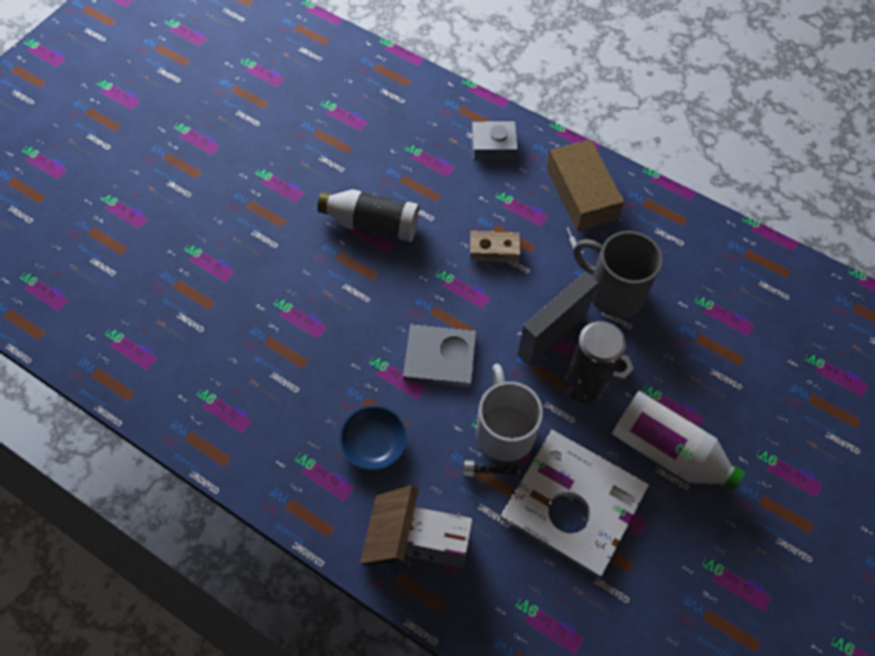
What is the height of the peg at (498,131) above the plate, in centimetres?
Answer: 0.7
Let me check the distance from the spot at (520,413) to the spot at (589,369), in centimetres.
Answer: 12.5
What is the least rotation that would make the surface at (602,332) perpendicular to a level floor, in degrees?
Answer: 90
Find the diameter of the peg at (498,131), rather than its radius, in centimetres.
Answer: 2.6
